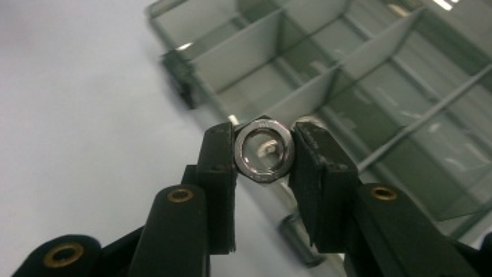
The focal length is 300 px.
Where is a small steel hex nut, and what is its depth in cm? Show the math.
Pixel: (264, 143)
Opposite edges: (263, 118), (263, 182)
Span in pixels = 182 − 118 = 64 px
Physical span ≈ 1.9 cm
Distance = focal length × physical span / span in pixels = 300 × 1.9 / 64 = 8.9 cm
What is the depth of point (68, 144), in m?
0.193
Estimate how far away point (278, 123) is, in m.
0.092
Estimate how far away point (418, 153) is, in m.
0.159
